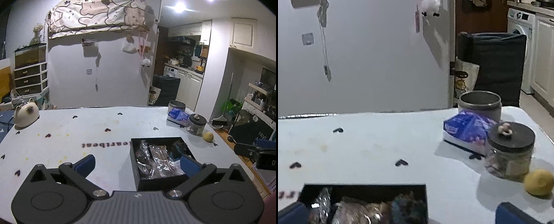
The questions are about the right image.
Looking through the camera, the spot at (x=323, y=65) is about 4.5 feet away.
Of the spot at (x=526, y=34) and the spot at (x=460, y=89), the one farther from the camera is the spot at (x=526, y=34).
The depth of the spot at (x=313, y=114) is 4.8 feet.
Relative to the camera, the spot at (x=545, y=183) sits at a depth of 1.6 feet.
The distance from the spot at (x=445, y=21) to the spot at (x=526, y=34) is 5.7 feet.
